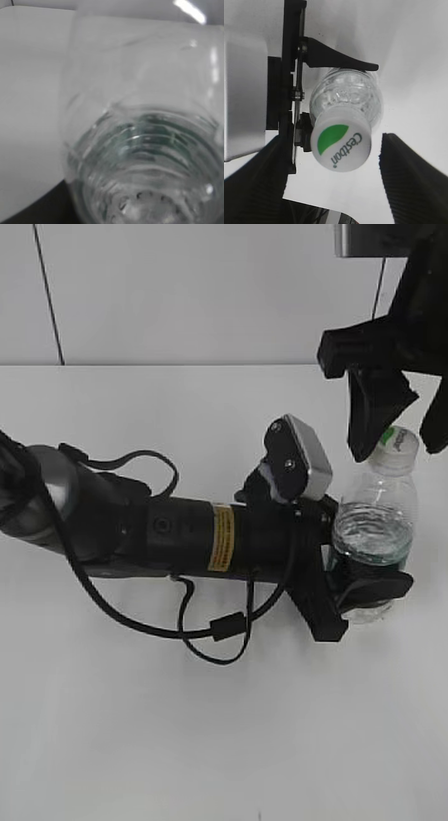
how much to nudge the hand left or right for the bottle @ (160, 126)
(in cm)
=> right: 1.0 centimeters
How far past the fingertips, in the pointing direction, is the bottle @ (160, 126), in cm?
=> 8.8 centimeters
